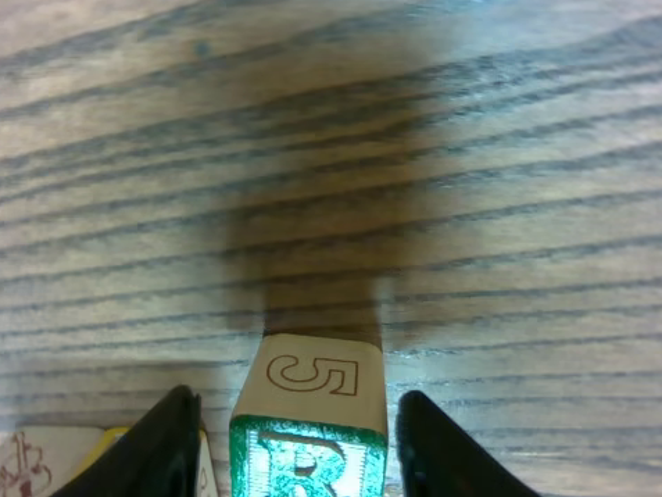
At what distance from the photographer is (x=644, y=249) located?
0.098 metres

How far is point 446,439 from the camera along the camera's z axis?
2.83 inches

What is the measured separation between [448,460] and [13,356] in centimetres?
11.8

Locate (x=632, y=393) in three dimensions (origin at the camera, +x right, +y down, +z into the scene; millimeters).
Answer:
(72, 35, 110)

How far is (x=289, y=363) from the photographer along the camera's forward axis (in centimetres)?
10.0

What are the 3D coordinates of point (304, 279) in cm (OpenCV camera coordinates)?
(-0.6, 0.7, 10.6)

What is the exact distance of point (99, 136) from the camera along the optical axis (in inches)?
3.89

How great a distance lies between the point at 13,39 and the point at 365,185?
83 mm

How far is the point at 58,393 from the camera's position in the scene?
12.3cm

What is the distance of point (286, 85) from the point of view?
9.3 cm

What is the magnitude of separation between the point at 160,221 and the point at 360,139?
50 millimetres

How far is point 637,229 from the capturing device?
0.097m

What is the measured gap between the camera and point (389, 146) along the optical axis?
0.313 feet

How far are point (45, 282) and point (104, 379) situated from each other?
31 mm

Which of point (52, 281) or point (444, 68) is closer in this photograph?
point (444, 68)

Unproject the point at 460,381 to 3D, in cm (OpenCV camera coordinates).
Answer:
(3.2, 3.3, 11.2)

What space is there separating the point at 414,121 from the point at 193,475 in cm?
8.4

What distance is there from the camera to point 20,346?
4.69 inches

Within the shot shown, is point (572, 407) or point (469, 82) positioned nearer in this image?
point (469, 82)

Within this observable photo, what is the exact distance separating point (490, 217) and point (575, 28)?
39 mm

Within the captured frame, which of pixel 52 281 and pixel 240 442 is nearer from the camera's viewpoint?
pixel 240 442
